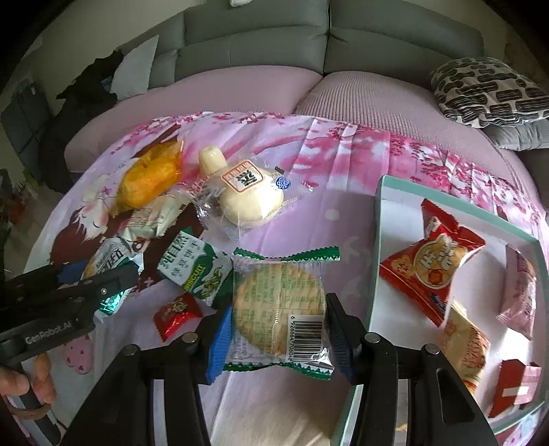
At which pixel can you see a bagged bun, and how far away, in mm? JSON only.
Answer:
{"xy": [252, 199], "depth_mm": 161}

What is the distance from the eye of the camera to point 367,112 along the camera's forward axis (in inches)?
13.02

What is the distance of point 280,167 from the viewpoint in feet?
0.771

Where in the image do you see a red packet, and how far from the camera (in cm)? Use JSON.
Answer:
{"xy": [434, 266], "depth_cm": 12.0}

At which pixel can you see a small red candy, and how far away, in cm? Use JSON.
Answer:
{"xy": [176, 314], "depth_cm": 14.2}

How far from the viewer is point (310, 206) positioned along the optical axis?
0.658 feet

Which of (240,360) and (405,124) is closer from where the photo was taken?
(240,360)

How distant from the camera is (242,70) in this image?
23.76 inches

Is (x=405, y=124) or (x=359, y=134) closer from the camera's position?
(x=359, y=134)

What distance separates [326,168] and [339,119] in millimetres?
183

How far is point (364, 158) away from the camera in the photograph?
23.6 cm

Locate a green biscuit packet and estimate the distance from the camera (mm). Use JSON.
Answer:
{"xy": [193, 267], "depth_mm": 151}

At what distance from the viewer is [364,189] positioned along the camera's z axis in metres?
0.208

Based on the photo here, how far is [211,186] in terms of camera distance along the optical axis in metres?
0.160

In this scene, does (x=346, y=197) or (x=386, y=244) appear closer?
(x=386, y=244)

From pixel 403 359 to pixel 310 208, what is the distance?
0.517 ft

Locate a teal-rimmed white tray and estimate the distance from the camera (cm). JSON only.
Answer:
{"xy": [377, 220], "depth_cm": 16.2}

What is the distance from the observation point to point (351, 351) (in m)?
0.070

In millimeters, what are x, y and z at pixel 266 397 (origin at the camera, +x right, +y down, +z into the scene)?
(-8, 107, 117)

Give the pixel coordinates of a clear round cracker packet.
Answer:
(279, 305)

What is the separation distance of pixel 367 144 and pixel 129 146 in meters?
0.434

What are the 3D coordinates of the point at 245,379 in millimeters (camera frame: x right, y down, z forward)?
(-23, 96, 125)

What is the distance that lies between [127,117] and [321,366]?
88.3cm
